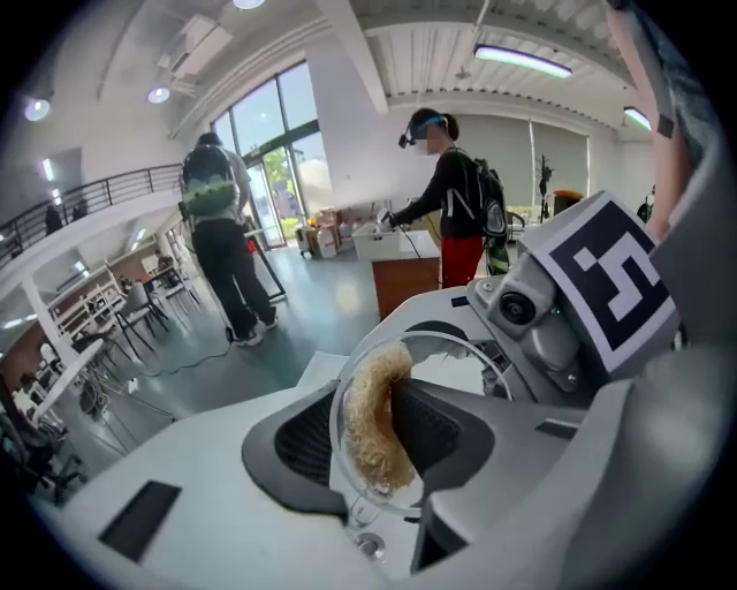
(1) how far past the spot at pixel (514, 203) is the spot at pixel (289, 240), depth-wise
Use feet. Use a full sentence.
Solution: The camera's distance to the spot at pixel (289, 240) is greater than its distance to the spot at pixel (514, 203) by 5.4 ft.
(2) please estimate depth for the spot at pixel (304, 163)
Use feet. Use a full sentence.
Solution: The spot at pixel (304, 163) lies at roughly 10.8 ft from the camera.
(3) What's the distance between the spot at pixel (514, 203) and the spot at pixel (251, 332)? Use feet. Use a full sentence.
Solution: Measured in 3D, the distance from the spot at pixel (514, 203) to the spot at pixel (251, 332) is 15.9 ft.
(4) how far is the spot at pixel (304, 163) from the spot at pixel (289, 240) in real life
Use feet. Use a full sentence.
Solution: The spot at pixel (304, 163) lies at a distance from the spot at pixel (289, 240) of about 6.5 ft.
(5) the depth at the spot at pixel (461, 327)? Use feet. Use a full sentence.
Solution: The camera sees the spot at pixel (461, 327) at a depth of 0.3 ft.
